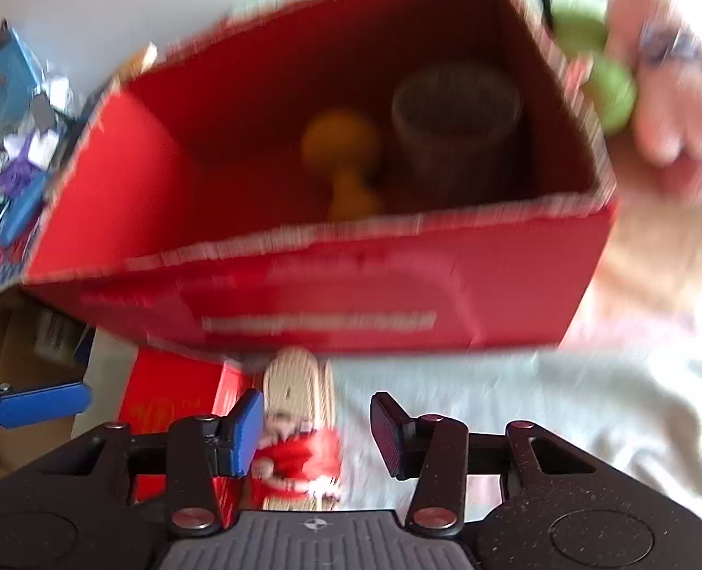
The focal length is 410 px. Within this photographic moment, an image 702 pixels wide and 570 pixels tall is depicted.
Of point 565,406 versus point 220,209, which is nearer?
point 565,406

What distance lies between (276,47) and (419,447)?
22.1cm

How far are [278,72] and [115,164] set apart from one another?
12.3 cm

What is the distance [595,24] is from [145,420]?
30.8 centimetres

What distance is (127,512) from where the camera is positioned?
5.2 centimetres

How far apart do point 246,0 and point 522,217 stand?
59.5 cm

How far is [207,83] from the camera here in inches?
9.29

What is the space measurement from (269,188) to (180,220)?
0.074m

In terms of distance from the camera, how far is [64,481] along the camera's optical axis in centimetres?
5.6

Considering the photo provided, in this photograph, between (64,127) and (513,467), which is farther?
(64,127)

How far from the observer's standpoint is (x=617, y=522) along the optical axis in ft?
0.168

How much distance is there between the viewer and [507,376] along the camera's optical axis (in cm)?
19.1

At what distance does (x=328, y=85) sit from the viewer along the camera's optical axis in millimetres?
236

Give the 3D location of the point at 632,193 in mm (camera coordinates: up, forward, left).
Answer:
(50, 182, -150)

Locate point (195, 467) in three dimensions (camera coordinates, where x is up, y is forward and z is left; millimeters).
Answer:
(-33, 68, 28)

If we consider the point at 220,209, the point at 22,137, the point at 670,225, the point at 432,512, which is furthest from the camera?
the point at 22,137

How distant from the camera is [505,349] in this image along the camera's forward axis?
0.633 feet

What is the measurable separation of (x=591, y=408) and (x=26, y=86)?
0.851m

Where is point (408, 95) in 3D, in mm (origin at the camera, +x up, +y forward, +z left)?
(102, 210, -32)

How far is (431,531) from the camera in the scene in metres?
0.056

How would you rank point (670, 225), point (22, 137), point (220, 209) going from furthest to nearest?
point (22, 137) > point (220, 209) > point (670, 225)

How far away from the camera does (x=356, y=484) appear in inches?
7.36

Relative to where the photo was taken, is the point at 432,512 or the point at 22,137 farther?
the point at 22,137
